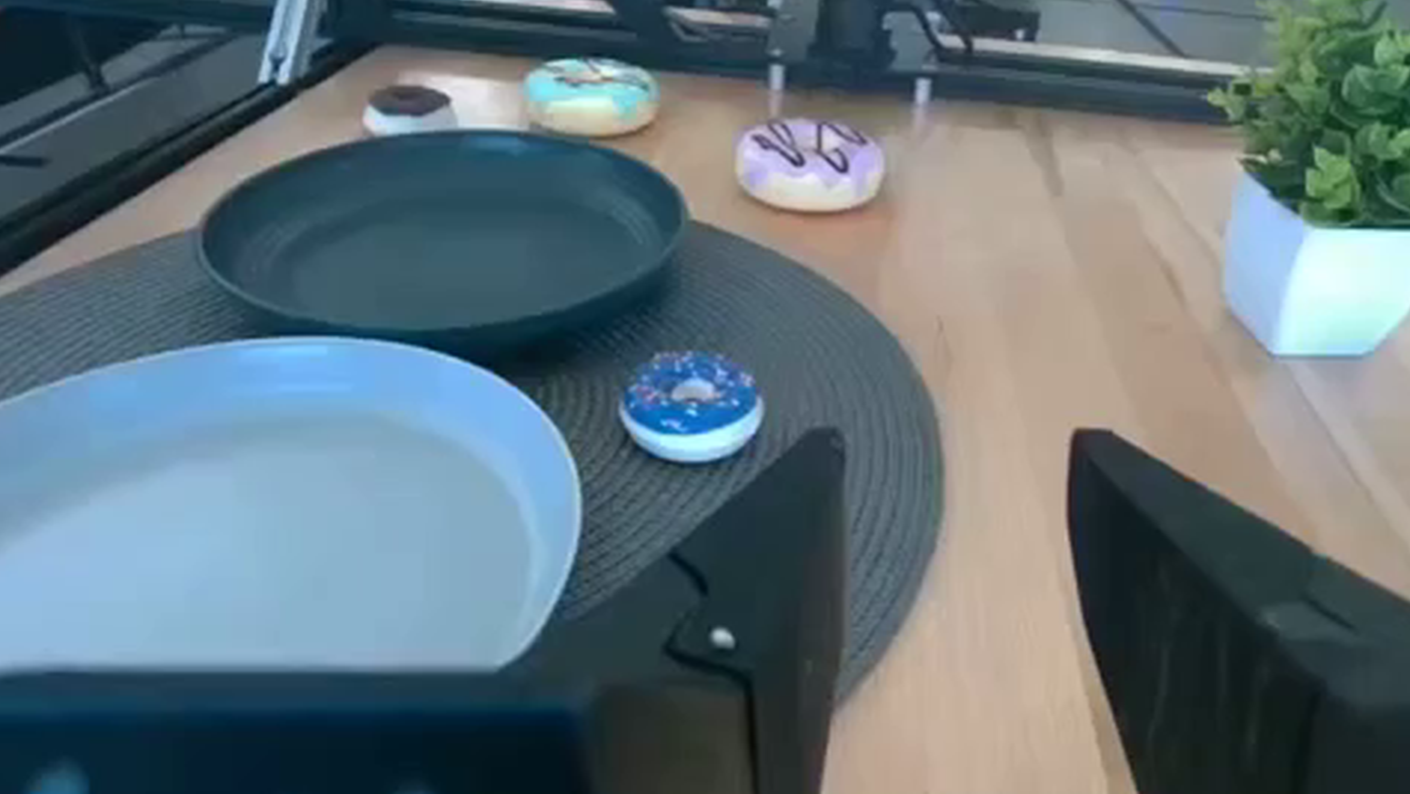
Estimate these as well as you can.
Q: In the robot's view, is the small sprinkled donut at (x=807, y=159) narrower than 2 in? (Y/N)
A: N
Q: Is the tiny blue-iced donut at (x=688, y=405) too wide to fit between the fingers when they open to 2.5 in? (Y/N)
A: N
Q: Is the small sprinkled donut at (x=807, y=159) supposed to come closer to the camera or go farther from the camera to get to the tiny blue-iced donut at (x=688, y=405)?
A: closer
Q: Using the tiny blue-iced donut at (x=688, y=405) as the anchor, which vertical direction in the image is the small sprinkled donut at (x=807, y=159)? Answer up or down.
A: up
